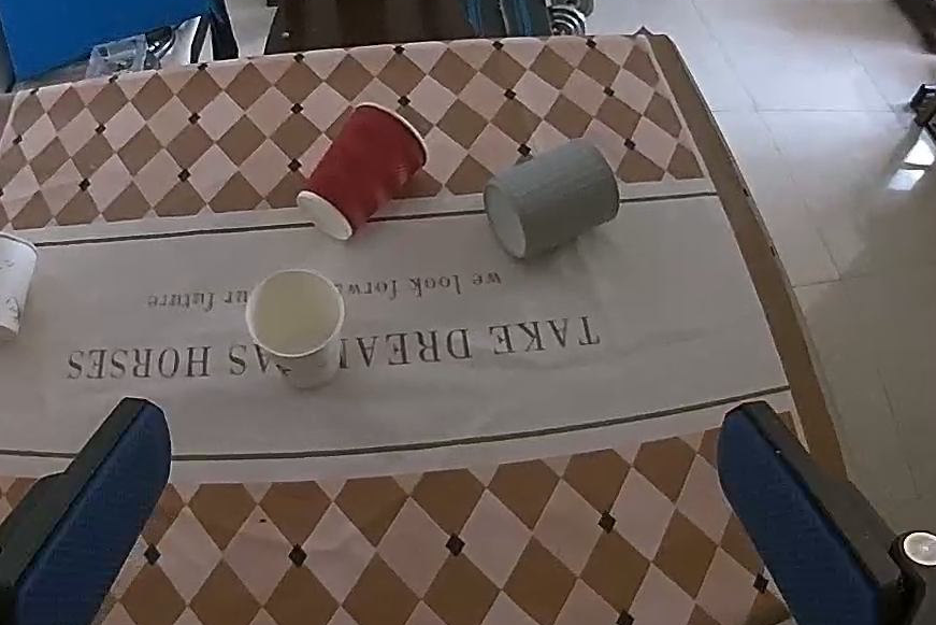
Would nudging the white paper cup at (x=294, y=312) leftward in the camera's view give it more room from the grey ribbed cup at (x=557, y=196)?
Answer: yes
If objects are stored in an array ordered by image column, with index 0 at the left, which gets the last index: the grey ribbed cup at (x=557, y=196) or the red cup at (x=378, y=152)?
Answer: the grey ribbed cup
